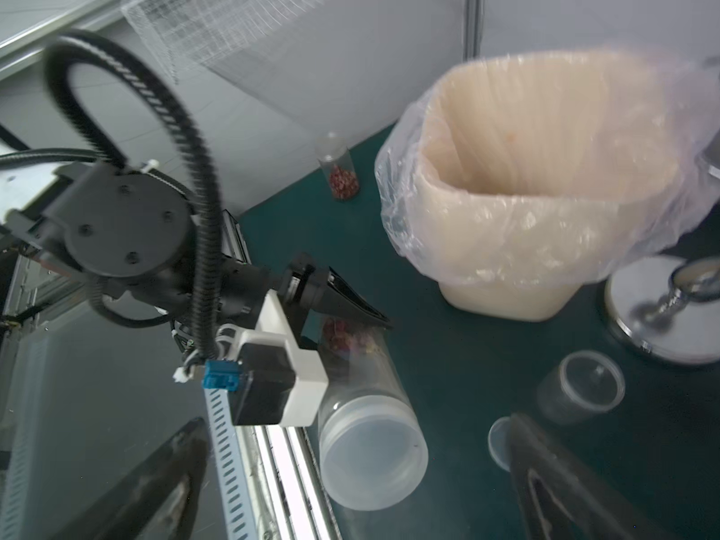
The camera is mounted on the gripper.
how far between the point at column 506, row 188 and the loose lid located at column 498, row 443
Approx. 33.9 cm
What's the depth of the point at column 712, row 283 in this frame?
Approx. 34.2 cm
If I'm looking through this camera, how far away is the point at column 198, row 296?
Approx. 13.9 cm
